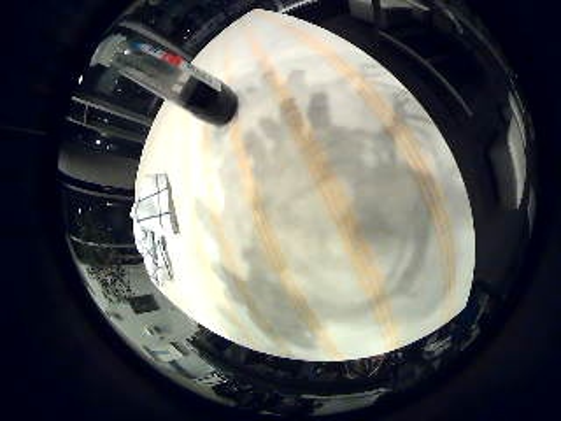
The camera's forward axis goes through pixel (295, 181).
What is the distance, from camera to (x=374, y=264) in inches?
2.96

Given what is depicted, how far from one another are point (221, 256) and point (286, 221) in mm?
102

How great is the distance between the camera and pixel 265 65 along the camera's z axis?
154 mm

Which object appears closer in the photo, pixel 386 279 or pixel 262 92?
pixel 386 279

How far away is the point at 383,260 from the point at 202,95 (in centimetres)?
21.3

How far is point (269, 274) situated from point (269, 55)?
285mm

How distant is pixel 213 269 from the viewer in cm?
12.9

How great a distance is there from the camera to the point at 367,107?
9.6 cm

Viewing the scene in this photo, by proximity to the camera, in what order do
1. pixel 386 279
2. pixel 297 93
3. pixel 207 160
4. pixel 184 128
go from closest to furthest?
pixel 386 279 → pixel 297 93 → pixel 207 160 → pixel 184 128

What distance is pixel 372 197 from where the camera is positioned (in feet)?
0.278

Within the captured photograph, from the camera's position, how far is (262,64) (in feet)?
0.520

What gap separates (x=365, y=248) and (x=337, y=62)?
17.8 centimetres

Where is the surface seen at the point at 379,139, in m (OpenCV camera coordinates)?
(0.061, -0.026, 0.089)

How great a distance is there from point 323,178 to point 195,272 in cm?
24.7

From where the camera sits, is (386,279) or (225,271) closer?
(386,279)

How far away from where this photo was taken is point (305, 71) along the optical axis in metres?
0.126

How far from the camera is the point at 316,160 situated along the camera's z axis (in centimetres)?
10.4

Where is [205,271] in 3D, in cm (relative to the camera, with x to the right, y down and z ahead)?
(-13.1, 13.9, 13.4)

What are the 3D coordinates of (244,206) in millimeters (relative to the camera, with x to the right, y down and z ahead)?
(-53, 32, 123)

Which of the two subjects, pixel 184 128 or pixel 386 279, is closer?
pixel 386 279

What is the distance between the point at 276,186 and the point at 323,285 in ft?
0.303

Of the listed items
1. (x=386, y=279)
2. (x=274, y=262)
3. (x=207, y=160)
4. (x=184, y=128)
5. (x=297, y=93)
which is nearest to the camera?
(x=386, y=279)

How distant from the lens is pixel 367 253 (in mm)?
79
